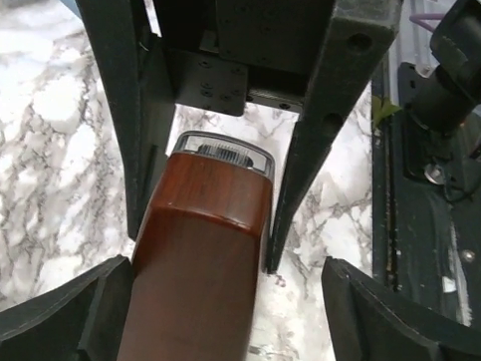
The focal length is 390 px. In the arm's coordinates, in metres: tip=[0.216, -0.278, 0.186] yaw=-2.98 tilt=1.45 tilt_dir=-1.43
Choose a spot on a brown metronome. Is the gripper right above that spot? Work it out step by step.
Brown metronome: at (197, 258)
Going straight down, the gripper lands at: (226, 268)
Offset right in the image ≈ -0.012 m
Offset up in the image ≈ -0.004 m
Image right, in the arm's axes = (cos(yaw), sin(yaw)) = (cos(-2.98), sin(-2.98)) = (-0.987, -0.161)
Image up, in the arm's axes = (-sin(yaw), cos(yaw)) = (0.161, -0.987)
Move = offset right × image right + offset up × image up = -0.012 × (-0.987, -0.161) + (-0.004) × (0.161, -0.987) = (0.011, 0.006) m
Goal = tip + move = (0.216, -0.278) + (0.011, 0.006) = (0.227, -0.272) m
Distance to move = √(0.011² + 0.006²) = 0.013 m
Lined up (within 0.02 m)? 0.013 < 0.02, so yes
